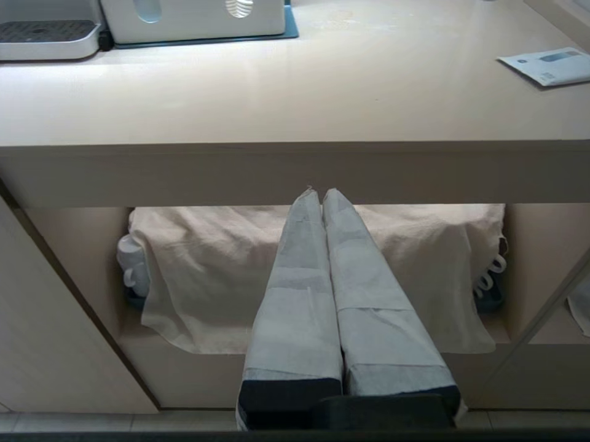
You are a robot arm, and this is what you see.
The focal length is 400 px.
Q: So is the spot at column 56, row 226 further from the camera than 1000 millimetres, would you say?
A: No
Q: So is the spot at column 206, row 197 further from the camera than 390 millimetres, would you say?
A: Yes
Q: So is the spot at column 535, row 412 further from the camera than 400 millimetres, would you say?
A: Yes
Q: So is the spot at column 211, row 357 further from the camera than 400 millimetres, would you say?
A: Yes
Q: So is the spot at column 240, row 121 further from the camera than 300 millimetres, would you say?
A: Yes
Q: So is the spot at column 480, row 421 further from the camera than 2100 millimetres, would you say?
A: No
